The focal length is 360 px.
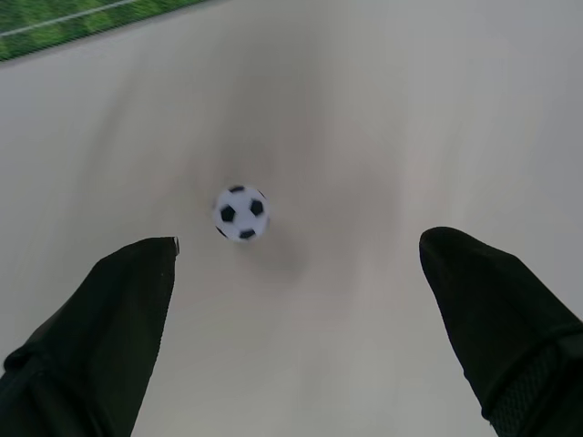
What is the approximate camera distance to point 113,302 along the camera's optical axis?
0.06 metres

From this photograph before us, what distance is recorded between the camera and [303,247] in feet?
0.47

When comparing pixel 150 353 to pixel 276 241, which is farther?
pixel 276 241

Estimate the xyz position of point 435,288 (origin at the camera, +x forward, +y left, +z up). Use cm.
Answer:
(9.2, -3.8, -1.8)

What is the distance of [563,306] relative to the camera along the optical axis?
0.203 ft

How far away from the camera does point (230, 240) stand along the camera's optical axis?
13.9 cm

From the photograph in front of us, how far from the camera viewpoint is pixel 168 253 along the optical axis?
94mm

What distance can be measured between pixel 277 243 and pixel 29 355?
0.09 m

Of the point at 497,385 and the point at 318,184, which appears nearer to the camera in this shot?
the point at 497,385

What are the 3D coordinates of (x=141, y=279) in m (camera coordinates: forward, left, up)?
(0.076, 0.031, -0.013)

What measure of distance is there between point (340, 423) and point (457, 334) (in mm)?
60

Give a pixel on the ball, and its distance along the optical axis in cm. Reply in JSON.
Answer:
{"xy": [241, 214], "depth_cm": 13.2}

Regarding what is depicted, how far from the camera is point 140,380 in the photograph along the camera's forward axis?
7.3 cm

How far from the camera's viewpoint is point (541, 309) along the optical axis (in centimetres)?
6.2

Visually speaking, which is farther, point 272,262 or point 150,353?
point 272,262

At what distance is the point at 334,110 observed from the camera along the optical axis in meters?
0.17

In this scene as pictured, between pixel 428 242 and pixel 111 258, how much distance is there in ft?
0.25
